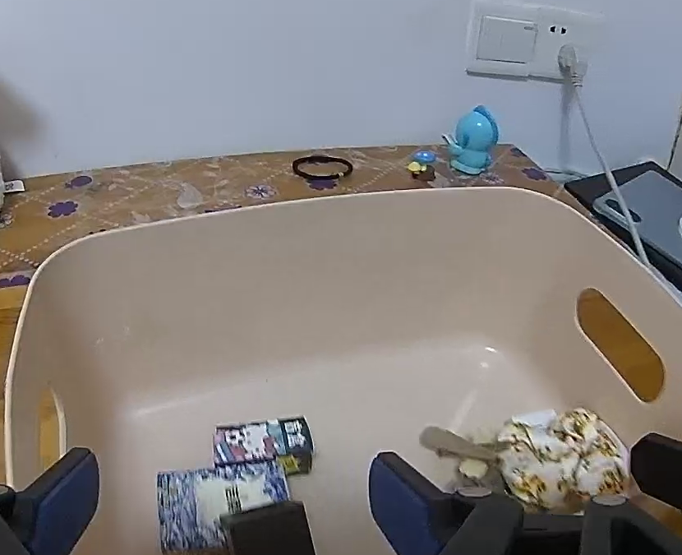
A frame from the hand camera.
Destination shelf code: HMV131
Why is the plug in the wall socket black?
It's white, not black.

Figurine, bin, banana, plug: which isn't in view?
Banana

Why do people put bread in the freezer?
Freezing bread slows mould and staling, so it keeps longer.

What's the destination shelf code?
HMV131

Quick sanity check: the surface at (366, 464) more than 20cm out from the camera? True or false?
true

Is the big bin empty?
No, there are several things inside it.

